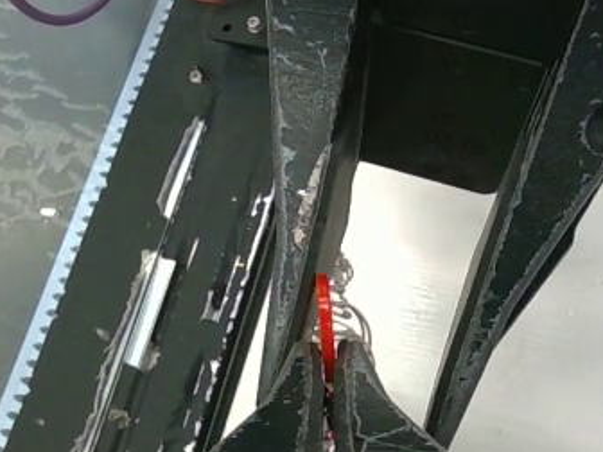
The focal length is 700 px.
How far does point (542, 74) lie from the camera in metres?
0.152

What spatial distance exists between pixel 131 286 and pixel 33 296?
6.6 cm

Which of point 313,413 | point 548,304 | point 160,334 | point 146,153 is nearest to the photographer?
point 313,413

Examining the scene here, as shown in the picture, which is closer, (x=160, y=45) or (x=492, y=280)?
(x=492, y=280)

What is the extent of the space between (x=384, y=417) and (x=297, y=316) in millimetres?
53

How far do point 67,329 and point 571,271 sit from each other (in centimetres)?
30.6

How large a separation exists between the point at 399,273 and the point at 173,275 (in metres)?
0.140

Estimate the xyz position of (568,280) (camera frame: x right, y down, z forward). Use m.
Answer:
(0.155, 0.032, 0.396)

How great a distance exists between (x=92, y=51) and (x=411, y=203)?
0.255 m

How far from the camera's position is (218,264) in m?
0.437

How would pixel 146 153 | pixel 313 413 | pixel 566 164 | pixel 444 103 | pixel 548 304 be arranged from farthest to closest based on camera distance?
1. pixel 146 153
2. pixel 548 304
3. pixel 444 103
4. pixel 566 164
5. pixel 313 413

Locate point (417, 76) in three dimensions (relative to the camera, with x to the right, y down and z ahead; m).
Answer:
(0.027, -0.035, 0.164)

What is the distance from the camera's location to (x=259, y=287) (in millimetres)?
428

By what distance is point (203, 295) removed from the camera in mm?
432

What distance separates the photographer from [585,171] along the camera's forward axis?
0.128 meters

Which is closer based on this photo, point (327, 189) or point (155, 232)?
point (327, 189)

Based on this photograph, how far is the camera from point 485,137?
0.173 meters

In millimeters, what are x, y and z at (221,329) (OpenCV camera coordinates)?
(-48, 62, 422)

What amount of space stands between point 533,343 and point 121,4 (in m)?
0.372

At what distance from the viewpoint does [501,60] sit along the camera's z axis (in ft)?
0.501

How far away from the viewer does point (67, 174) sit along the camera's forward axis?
0.478 m

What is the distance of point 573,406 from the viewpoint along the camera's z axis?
0.371 m
